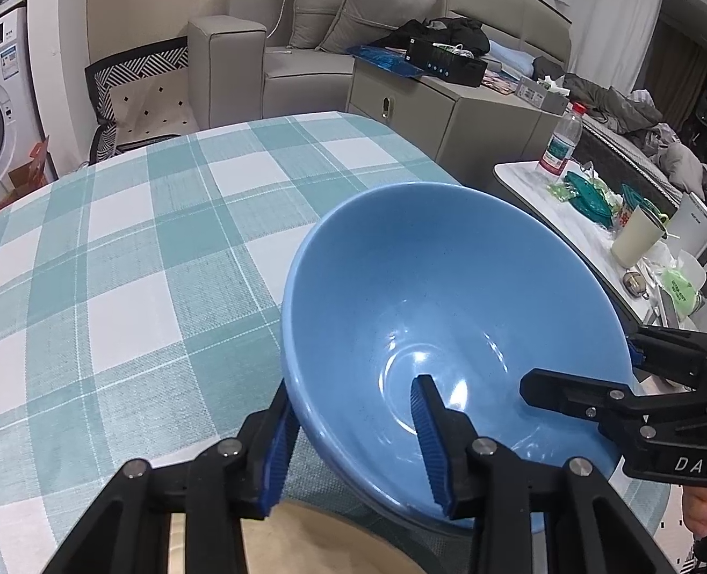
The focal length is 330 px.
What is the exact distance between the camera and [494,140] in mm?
723

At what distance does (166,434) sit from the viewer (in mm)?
164

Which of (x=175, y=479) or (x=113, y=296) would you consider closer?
(x=175, y=479)

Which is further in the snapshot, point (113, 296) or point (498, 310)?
point (113, 296)

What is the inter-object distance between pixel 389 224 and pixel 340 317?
5.6cm

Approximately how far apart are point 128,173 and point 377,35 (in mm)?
1299

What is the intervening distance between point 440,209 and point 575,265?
0.283 feet

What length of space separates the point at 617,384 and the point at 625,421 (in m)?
0.02

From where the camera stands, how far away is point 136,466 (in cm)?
6.2

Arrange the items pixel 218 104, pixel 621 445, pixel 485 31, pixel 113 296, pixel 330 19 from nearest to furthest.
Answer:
pixel 621 445 → pixel 113 296 → pixel 218 104 → pixel 330 19 → pixel 485 31

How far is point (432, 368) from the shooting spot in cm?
18.2

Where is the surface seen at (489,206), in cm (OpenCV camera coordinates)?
(7.8, -4.7, 17.5)

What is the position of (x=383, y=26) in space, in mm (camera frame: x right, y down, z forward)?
(125, -1129, 1089)

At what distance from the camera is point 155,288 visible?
0.23 metres

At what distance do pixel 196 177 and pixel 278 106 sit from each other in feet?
2.72

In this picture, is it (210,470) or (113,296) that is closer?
(210,470)

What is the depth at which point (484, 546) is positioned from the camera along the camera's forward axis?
4.4cm

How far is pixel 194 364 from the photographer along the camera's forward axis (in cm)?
19.7

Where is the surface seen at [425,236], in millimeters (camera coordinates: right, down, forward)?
(40, -29, 182)

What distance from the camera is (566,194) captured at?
0.67 metres

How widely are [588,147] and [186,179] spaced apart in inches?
63.53

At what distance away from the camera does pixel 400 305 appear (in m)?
0.19

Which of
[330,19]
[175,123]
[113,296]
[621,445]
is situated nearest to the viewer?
[621,445]
